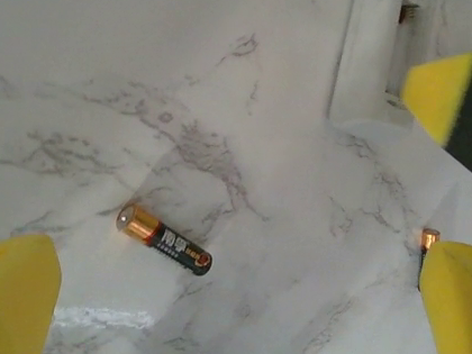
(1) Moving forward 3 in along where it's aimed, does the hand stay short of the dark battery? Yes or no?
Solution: no
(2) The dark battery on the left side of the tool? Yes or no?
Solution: yes
